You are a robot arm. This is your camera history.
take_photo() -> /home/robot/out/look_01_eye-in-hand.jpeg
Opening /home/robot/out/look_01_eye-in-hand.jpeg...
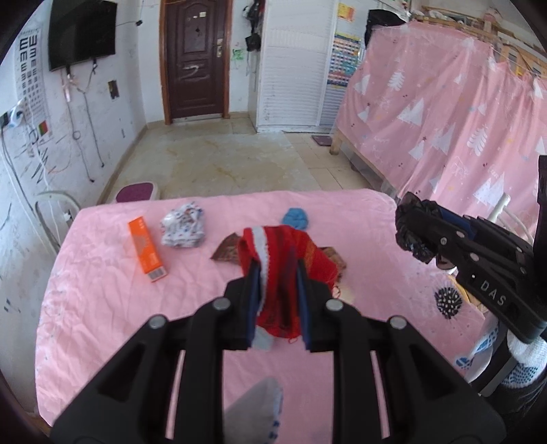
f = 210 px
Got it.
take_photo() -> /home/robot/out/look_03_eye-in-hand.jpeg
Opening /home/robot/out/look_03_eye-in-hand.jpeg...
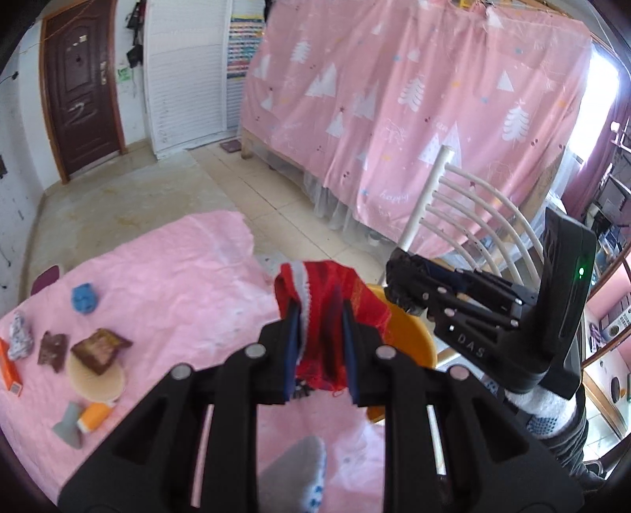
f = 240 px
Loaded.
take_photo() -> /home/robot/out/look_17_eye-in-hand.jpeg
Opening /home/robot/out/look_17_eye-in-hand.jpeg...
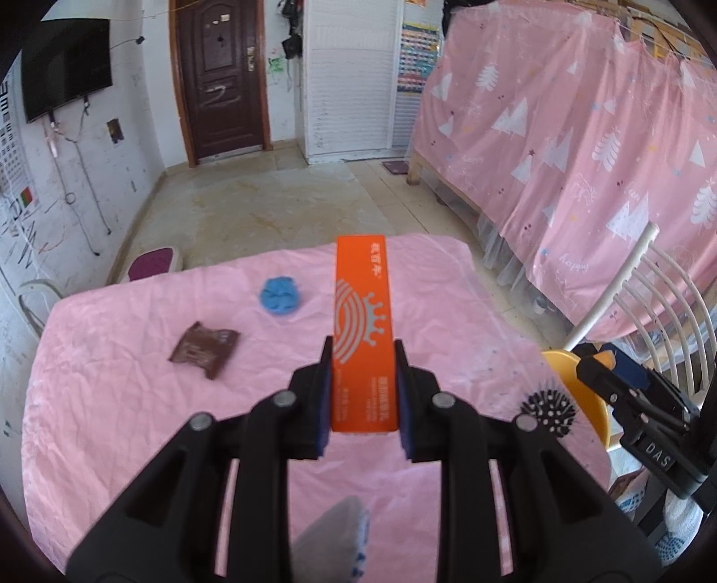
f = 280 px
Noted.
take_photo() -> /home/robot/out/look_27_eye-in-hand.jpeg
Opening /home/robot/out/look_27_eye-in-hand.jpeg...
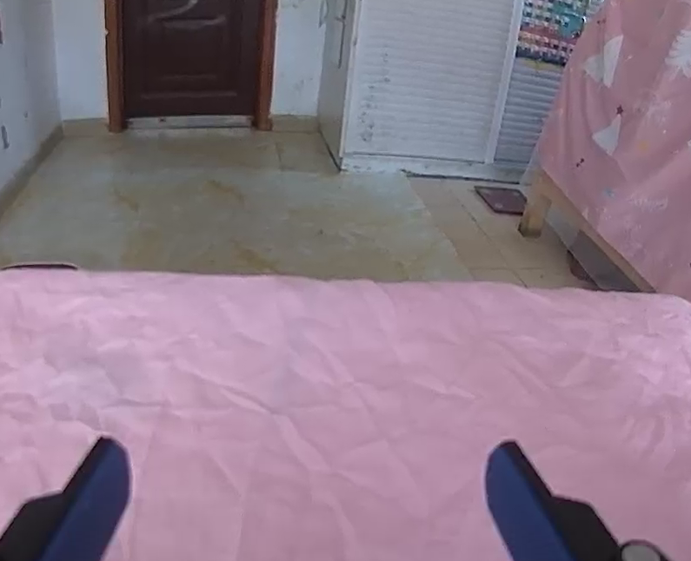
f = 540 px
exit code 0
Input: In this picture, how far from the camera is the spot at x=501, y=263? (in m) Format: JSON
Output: {"estimate_m": 1.952}
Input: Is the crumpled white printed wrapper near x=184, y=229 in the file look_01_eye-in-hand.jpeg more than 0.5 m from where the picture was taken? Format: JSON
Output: {"estimate": false}
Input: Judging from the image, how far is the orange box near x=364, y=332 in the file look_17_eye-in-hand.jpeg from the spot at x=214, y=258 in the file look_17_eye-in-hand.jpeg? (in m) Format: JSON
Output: {"estimate_m": 1.525}
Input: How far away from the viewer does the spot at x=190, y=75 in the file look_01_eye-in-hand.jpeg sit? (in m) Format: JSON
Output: {"estimate_m": 2.076}
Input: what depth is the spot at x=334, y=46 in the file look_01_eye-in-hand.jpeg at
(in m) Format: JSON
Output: {"estimate_m": 1.724}
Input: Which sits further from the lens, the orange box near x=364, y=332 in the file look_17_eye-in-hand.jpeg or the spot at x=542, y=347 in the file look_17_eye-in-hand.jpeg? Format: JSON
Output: {"estimate": "spot at x=542, y=347 in the file look_17_eye-in-hand.jpeg"}
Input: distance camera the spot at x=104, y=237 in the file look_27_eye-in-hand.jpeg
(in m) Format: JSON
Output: {"estimate_m": 1.777}
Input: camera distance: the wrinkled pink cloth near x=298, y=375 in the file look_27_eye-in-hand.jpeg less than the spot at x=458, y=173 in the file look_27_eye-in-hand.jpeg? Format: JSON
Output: {"estimate": true}
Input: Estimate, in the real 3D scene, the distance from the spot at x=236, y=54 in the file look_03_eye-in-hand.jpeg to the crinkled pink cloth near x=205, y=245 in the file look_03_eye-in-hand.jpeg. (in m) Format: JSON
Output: {"estimate_m": 2.418}
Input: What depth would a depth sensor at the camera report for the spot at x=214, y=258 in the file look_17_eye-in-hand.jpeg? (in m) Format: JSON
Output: {"estimate_m": 1.380}
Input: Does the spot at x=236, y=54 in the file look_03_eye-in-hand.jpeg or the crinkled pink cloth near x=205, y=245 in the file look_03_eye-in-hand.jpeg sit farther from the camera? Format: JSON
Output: {"estimate": "spot at x=236, y=54 in the file look_03_eye-in-hand.jpeg"}
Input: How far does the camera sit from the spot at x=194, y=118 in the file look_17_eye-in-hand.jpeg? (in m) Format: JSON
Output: {"estimate_m": 1.944}
